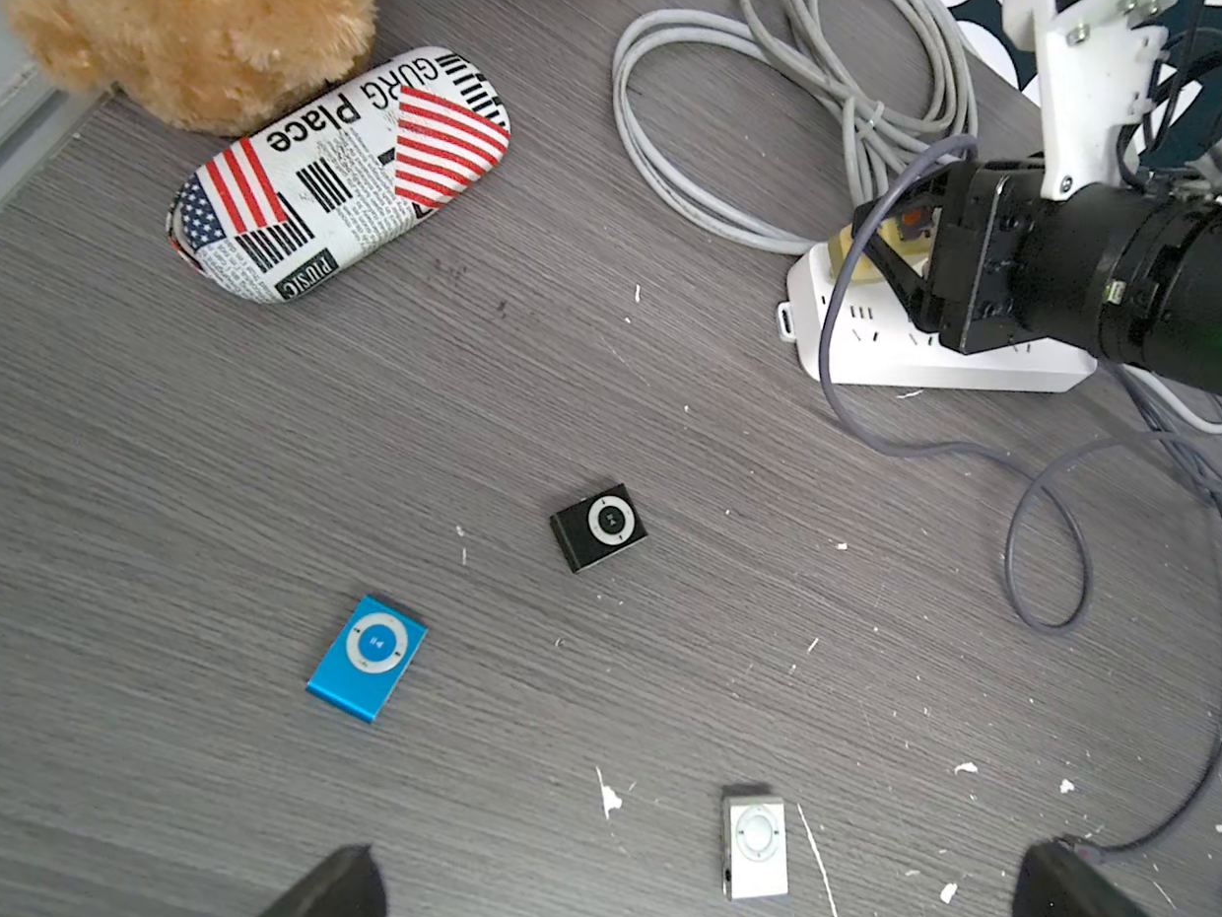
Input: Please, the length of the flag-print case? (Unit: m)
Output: 0.161 m
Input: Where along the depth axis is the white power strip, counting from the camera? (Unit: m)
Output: 0.383 m
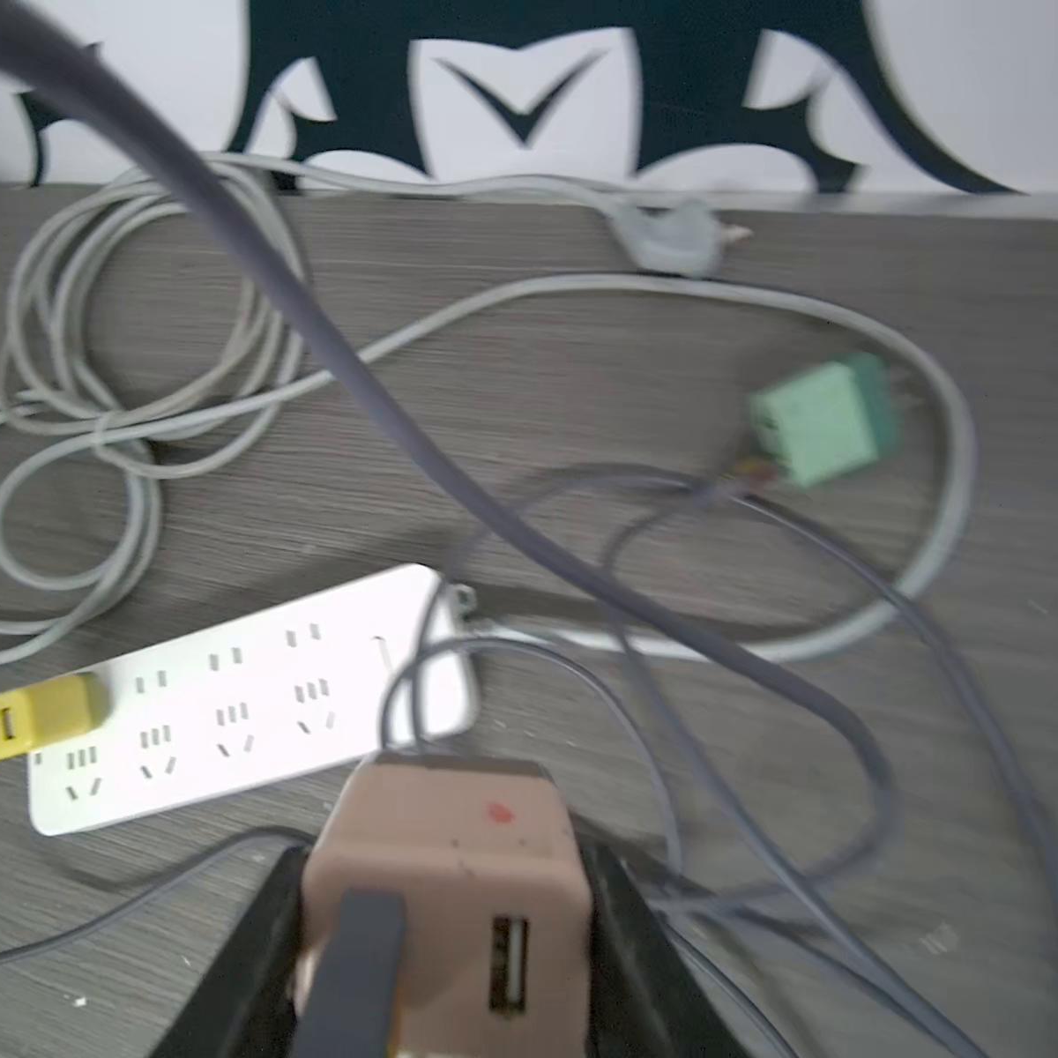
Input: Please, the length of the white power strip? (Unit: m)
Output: 0.205 m
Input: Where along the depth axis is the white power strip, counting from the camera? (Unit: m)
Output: 0.282 m
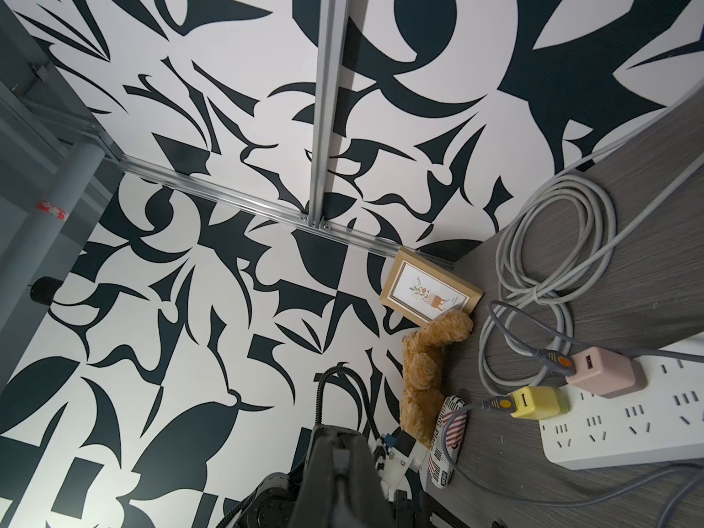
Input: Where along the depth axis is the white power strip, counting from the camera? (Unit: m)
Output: 0.246 m
